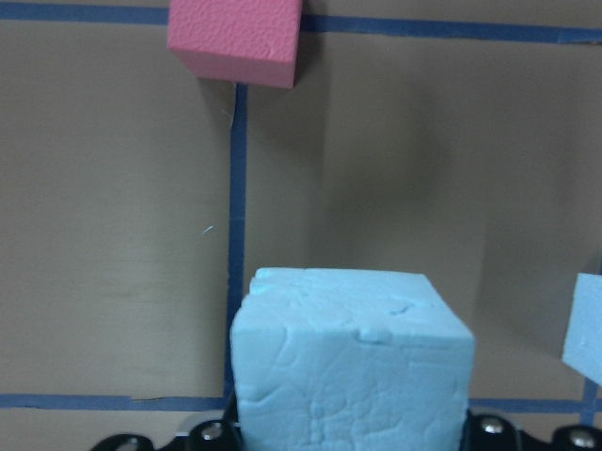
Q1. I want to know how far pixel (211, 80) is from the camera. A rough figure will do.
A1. 26 centimetres

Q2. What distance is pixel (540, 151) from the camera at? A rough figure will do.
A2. 27 centimetres

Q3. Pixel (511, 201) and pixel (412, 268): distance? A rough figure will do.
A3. 8 centimetres

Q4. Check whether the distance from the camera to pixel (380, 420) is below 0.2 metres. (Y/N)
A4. Y

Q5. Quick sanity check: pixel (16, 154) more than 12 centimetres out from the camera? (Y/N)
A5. Y

